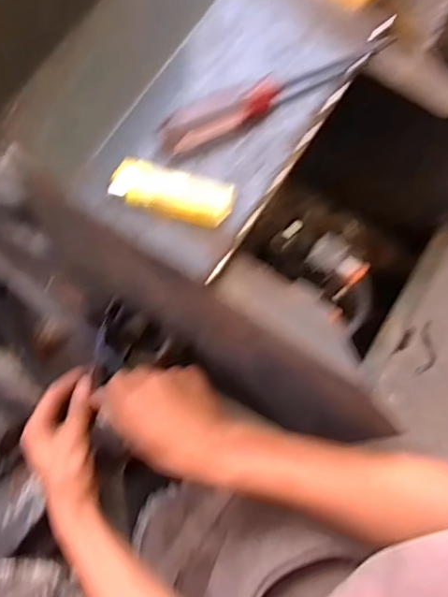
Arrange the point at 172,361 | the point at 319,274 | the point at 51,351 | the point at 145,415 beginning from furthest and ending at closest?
the point at 51,351 > the point at 172,361 > the point at 319,274 > the point at 145,415

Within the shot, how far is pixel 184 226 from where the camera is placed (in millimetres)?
361

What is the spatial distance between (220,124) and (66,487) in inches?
13.53

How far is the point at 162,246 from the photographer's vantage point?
355 mm

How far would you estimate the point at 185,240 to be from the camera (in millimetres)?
359

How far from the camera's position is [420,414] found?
156.3cm

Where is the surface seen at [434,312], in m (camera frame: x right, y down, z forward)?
(0.621, 0.042, 1.651)

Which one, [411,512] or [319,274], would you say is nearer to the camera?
[411,512]

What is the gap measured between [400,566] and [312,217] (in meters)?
0.467

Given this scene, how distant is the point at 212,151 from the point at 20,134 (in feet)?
0.432

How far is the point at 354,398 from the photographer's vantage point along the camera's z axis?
36.2 centimetres

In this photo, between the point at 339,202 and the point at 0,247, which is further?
the point at 339,202

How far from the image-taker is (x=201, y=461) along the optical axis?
0.428 metres

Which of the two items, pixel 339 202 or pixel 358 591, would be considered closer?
pixel 358 591

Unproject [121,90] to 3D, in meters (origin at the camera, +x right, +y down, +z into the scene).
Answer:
(-0.075, -0.150, 0.389)

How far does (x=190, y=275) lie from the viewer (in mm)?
356

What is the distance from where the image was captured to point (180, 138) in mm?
374

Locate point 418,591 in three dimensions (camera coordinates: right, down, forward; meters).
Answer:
(0.106, 0.161, 0.296)

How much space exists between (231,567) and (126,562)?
0.102 metres

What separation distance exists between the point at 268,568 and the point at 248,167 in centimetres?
31.5

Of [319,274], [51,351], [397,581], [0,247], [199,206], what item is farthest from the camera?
[51,351]

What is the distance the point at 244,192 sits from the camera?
0.375 metres

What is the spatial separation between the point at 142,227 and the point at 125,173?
0.038 m
